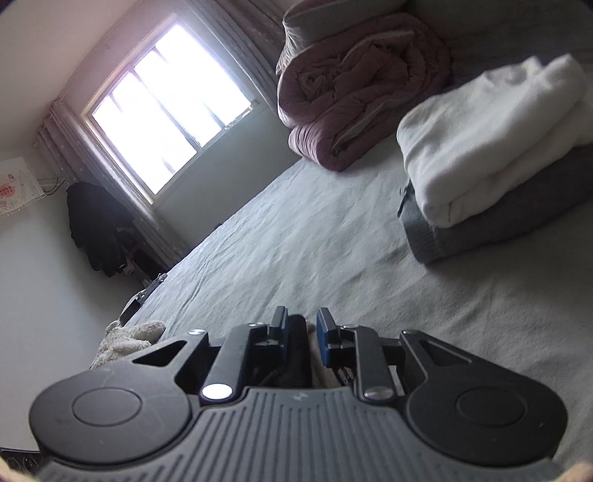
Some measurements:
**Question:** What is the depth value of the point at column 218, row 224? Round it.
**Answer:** Around 242 centimeters.

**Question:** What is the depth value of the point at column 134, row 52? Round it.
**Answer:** Around 176 centimeters.

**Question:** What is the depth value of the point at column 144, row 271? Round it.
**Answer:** Around 236 centimeters.

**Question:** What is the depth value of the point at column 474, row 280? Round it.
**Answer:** Around 17 centimeters.

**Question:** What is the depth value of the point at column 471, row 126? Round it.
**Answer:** Around 17 centimeters.

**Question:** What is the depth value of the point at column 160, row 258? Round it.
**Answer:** Around 239 centimeters.

